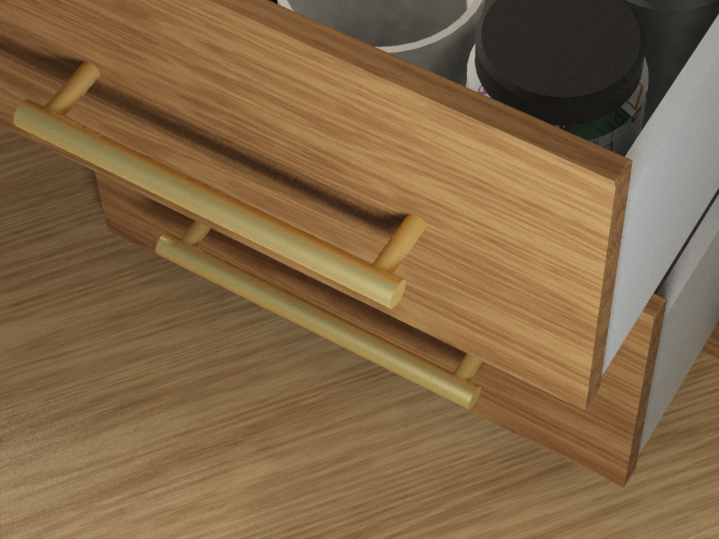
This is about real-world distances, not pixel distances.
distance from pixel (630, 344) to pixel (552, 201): 6.8 in
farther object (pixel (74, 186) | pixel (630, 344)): pixel (74, 186)
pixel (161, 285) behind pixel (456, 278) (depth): 10.7 in
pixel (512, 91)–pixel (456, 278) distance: 3.0 in
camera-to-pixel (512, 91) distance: 26.8 in
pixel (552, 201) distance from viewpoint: 25.5 in
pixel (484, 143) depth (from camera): 25.4 in
